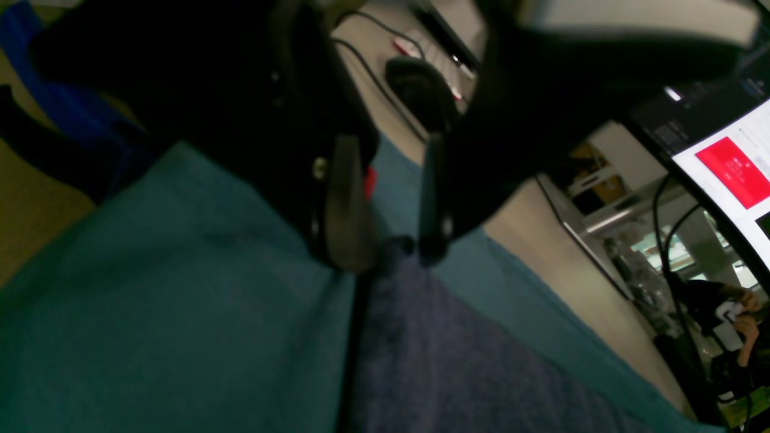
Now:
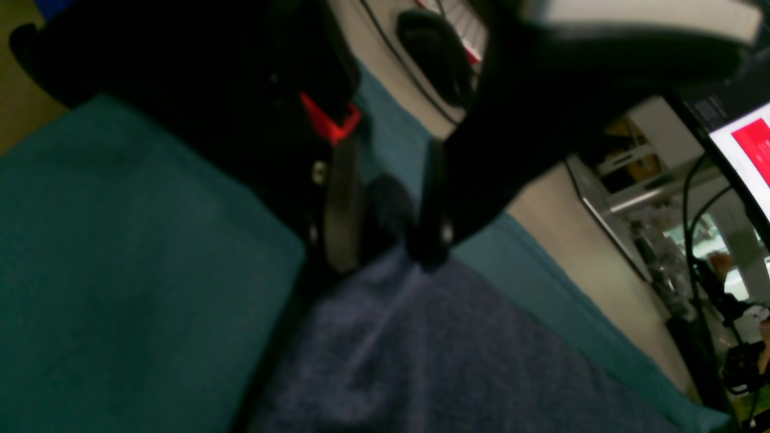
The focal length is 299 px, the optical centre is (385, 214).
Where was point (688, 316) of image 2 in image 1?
[671, 331]
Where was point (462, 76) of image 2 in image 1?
[451, 116]
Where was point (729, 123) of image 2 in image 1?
[692, 145]
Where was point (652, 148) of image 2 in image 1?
[614, 170]
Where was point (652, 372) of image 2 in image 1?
[656, 396]
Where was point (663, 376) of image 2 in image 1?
[664, 398]
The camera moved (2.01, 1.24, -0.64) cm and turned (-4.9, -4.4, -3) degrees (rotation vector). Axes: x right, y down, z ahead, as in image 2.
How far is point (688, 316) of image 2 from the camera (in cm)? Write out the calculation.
Same point in image 1: (671, 331)
Lens distortion: too large to triangulate
Depth by eye ≈ 54.1 cm
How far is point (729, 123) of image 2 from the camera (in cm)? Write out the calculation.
Same point in image 1: (692, 145)
Lens distortion: too large to triangulate
Depth by eye ≈ 50.6 cm
